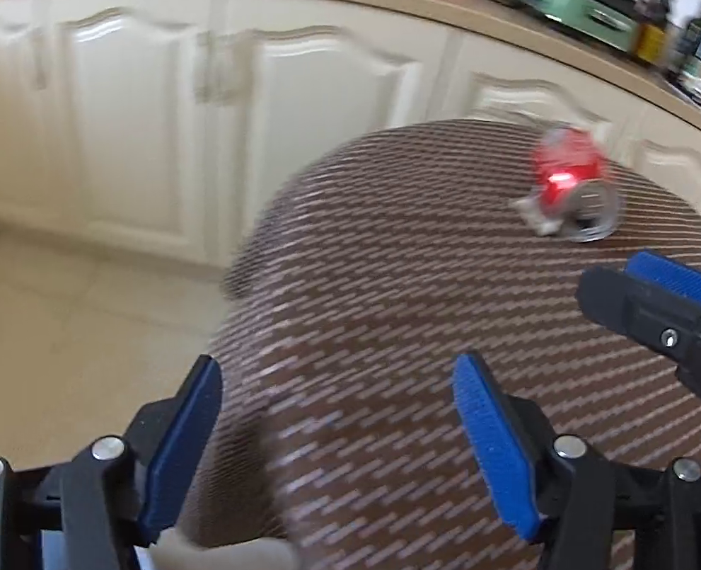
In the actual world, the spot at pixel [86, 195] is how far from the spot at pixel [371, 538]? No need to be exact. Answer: 99 cm
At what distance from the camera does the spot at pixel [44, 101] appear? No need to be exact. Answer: 68 cm
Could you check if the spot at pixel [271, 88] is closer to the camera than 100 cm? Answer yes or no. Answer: Yes
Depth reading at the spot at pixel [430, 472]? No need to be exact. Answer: 16 cm
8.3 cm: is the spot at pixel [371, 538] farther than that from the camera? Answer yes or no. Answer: Yes
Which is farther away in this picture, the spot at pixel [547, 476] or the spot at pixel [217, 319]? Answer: The spot at pixel [217, 319]
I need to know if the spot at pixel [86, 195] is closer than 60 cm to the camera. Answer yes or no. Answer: No
